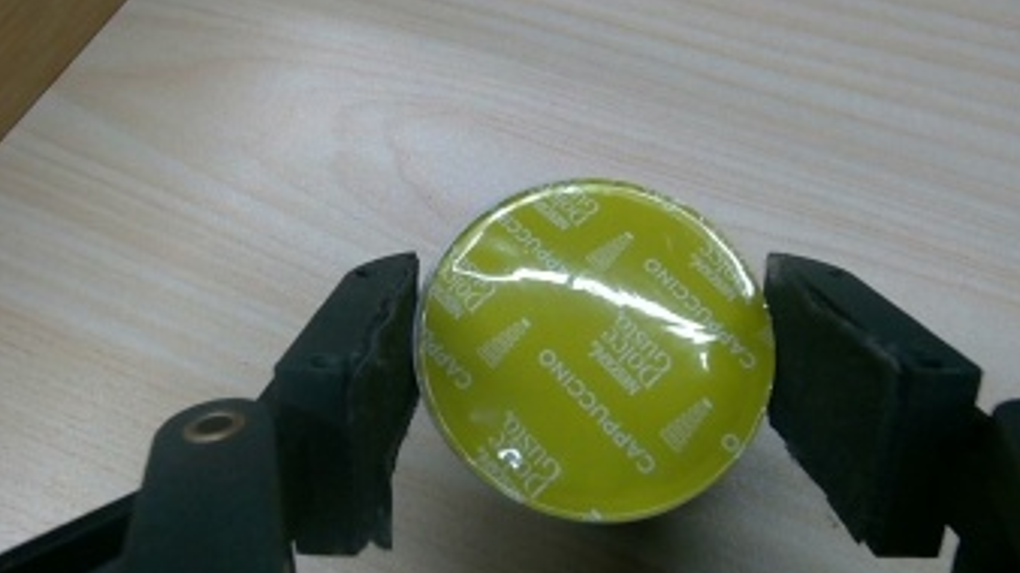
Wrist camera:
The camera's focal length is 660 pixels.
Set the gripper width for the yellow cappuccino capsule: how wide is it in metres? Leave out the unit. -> 0.044
